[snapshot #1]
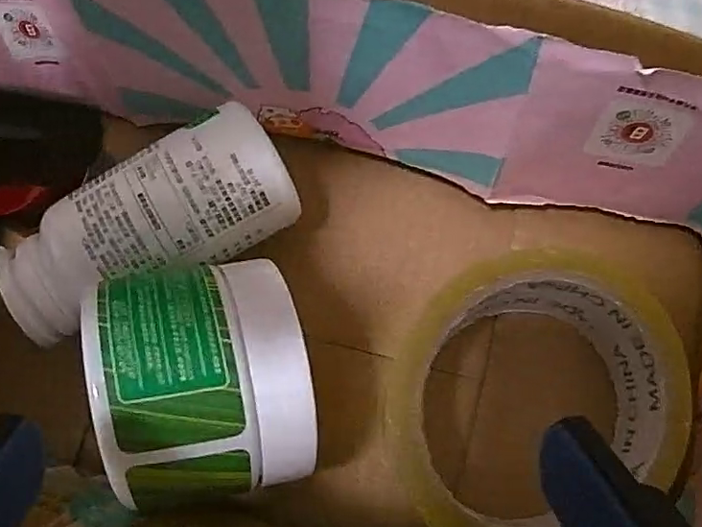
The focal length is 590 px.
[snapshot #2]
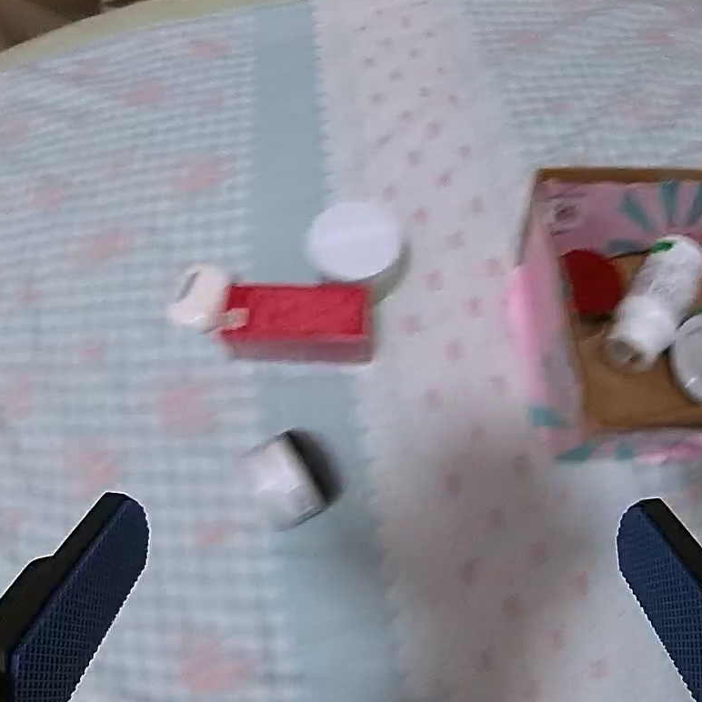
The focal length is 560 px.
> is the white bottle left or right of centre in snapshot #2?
right
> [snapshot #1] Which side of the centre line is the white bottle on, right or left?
left
